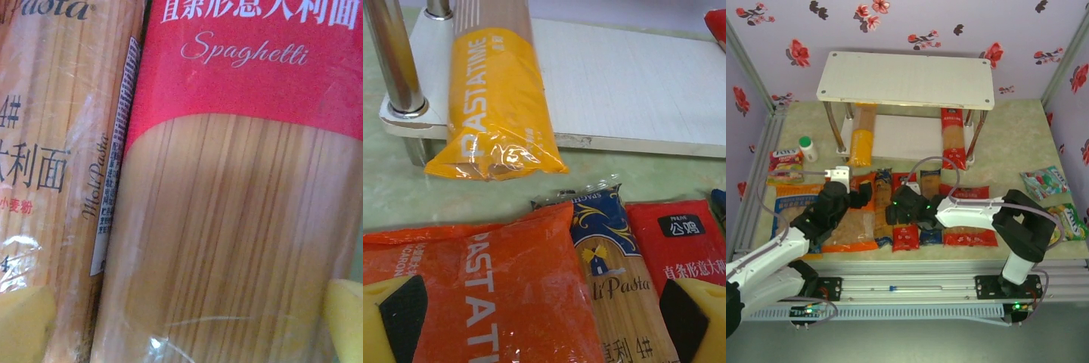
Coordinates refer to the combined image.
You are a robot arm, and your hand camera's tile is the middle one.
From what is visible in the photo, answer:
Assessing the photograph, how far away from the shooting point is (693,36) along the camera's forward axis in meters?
0.55

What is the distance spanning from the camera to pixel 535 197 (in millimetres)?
283

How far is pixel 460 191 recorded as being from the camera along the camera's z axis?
10.77 inches

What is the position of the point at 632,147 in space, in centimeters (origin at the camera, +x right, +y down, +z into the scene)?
(7.8, -3.0, 26.2)

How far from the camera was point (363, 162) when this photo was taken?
0.28m

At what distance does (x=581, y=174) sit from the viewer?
308 millimetres

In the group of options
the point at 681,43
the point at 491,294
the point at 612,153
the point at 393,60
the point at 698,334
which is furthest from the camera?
the point at 681,43

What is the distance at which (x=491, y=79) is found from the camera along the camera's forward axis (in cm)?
21.9

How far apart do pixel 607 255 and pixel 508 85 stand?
0.481ft

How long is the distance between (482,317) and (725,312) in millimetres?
126

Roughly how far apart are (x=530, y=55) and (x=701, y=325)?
0.25 metres

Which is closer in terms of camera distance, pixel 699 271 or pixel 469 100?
pixel 469 100

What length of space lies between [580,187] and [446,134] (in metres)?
0.14

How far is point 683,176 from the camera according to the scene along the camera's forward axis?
1.080 ft

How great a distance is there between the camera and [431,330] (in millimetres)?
154

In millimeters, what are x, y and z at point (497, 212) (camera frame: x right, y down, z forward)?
(-42, 27, 267)

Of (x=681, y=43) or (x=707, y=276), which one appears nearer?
(x=707, y=276)
